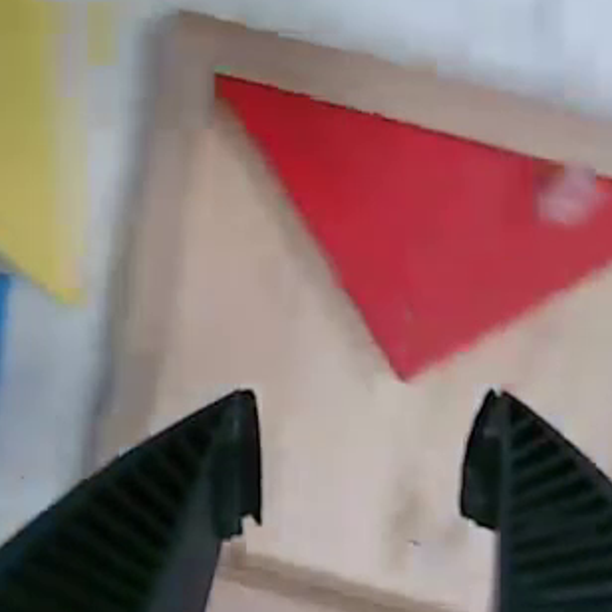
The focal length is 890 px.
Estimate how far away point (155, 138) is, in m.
0.17
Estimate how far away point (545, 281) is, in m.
0.17
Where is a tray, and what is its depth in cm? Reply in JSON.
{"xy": [338, 605], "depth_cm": 19.2}
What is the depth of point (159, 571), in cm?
9.1
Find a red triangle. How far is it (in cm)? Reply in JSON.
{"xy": [438, 237], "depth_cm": 17.0}
